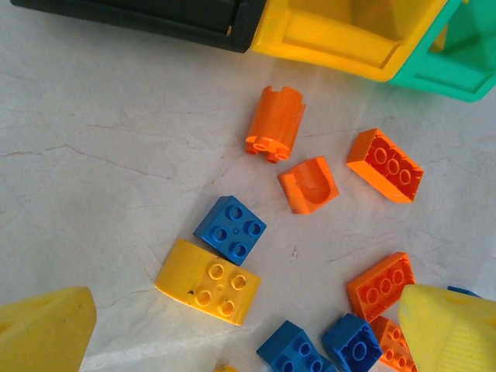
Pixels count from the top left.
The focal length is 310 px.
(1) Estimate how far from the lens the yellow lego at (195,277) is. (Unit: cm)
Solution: That's 17.3 cm.
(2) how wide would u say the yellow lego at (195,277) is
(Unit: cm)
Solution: Maybe 3.1 cm.
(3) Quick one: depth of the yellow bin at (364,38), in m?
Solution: The camera is 0.204 m from the yellow bin at (364,38).
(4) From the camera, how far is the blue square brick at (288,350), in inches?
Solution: Depth: 7.8 in.
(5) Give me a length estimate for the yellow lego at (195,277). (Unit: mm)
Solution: About 59 mm, I think.
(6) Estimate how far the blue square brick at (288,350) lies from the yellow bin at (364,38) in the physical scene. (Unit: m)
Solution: Around 0.214 m, point to point.
